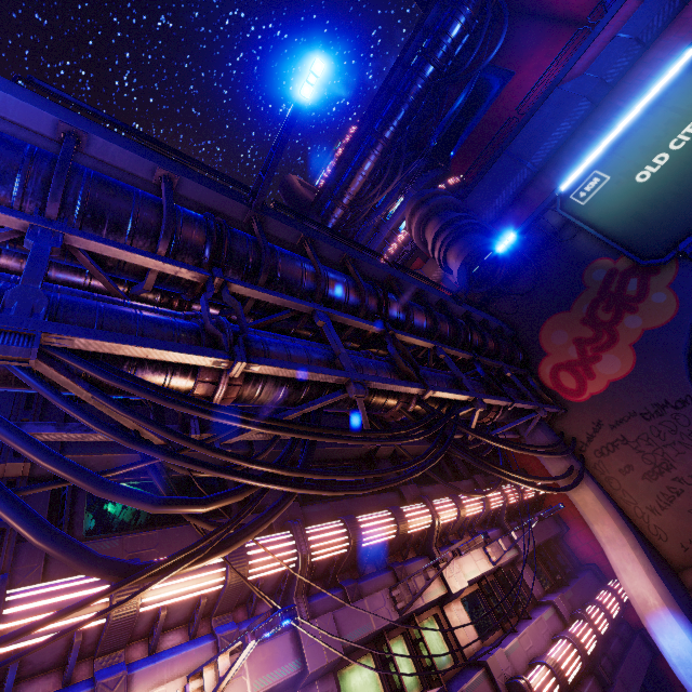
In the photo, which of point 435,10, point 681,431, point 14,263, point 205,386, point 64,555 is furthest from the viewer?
point 435,10

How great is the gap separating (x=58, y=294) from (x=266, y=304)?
3951 millimetres

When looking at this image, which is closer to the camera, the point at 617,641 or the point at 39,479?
the point at 39,479

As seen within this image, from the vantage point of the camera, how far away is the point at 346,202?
40.7 meters

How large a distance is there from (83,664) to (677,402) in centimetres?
1855

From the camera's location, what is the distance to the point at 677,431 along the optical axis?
12977 mm

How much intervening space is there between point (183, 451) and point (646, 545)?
1616 cm

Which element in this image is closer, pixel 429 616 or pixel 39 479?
pixel 39 479

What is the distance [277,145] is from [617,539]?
53.4ft

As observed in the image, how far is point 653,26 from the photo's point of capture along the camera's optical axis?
1723cm

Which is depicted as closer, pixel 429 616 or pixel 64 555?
pixel 64 555

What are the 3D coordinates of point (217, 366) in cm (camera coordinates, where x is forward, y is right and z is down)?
(519, -192, 30)

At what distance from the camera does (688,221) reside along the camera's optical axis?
13.3 m

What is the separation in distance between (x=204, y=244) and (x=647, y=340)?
55.1ft

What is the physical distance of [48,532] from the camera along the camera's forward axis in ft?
11.2

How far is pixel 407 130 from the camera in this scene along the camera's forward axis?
38719 mm

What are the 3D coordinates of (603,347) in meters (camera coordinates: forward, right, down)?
(15.11, 11.26, 0.07)

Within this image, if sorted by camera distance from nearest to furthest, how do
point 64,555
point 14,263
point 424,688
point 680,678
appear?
1. point 64,555
2. point 14,263
3. point 424,688
4. point 680,678

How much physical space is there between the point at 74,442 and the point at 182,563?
197 inches

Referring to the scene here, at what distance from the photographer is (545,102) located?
20.5 metres

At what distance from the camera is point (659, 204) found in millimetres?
14031

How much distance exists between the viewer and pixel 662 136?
14.3 metres

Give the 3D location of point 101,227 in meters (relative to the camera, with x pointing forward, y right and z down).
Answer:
(5.70, -4.04, -1.95)
